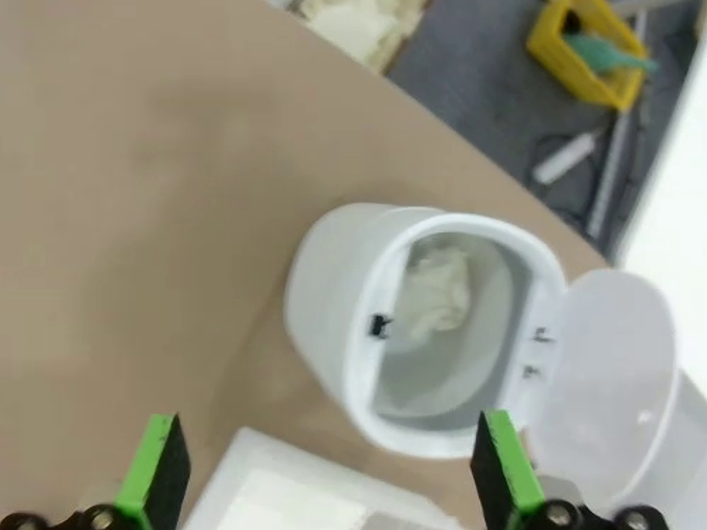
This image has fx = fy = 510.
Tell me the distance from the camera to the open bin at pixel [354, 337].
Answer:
Along the camera's viewing axis, the open bin at pixel [354, 337] is 24.2 centimeters out.
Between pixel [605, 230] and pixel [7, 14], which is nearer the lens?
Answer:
Of pixel [7, 14] and pixel [605, 230], the lower depth value goes to pixel [7, 14].
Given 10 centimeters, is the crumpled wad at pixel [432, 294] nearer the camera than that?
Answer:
No
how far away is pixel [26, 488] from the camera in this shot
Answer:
Pixel [26, 488] is at a depth of 31.7 centimeters.
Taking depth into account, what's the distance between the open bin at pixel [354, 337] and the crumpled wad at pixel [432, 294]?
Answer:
A straight line from the open bin at pixel [354, 337] to the crumpled wad at pixel [432, 294] would be 12.9 centimeters long.
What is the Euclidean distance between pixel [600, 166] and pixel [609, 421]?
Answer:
The straight-line distance between pixel [600, 166] and pixel [609, 421] is 157.1 centimeters.
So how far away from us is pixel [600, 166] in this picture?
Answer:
From the viewpoint of this photo, pixel [600, 166] is 156.7 centimeters away.
